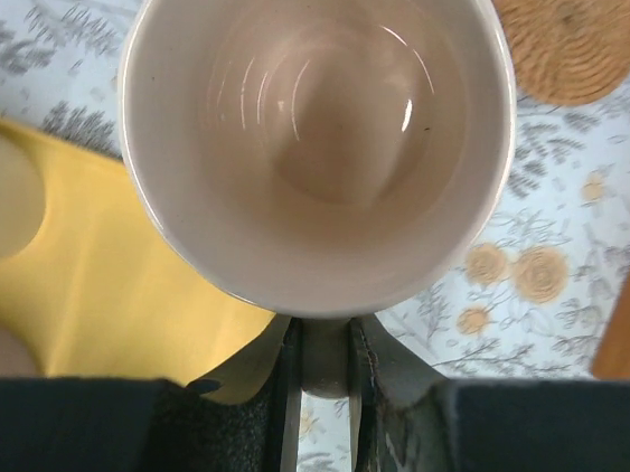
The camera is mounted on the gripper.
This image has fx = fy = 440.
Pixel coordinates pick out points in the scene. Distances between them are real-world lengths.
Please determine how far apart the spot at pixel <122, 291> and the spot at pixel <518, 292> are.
10.1 inches.

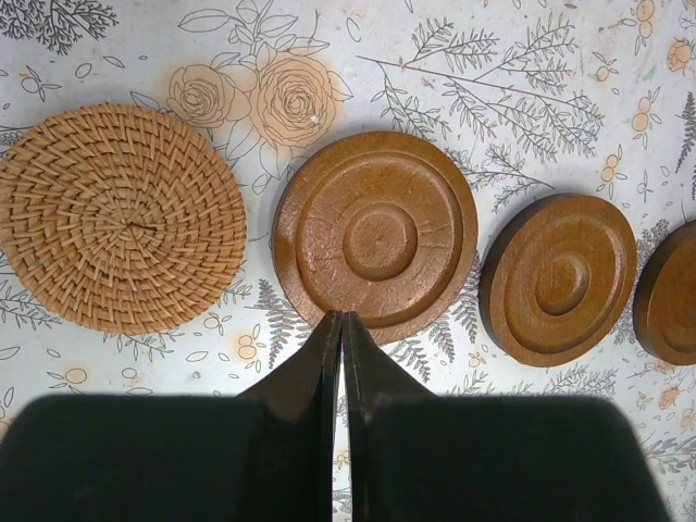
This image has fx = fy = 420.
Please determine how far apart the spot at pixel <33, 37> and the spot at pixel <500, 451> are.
8.3 inches.

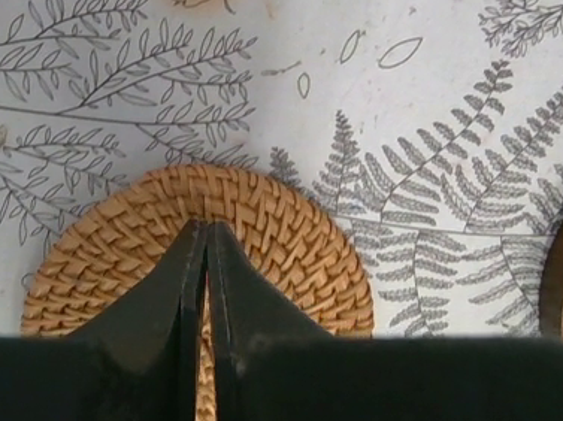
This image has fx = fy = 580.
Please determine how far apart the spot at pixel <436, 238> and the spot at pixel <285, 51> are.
2.7 inches.

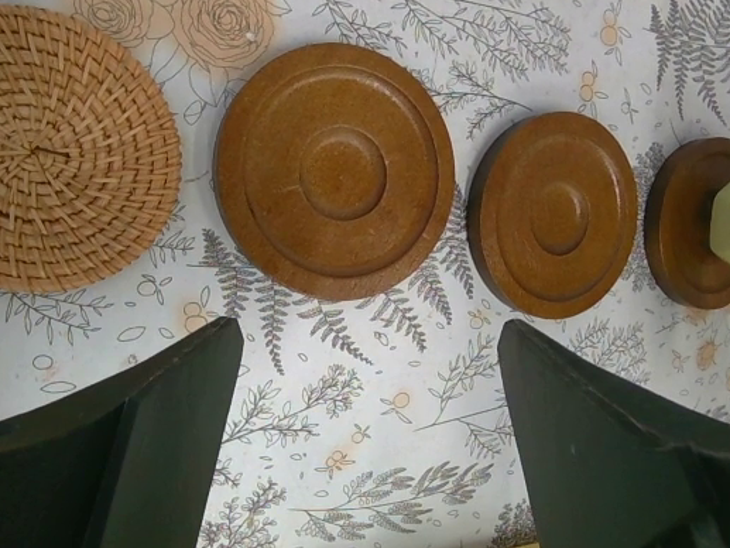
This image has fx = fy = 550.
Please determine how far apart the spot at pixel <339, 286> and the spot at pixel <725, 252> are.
9.4 inches.

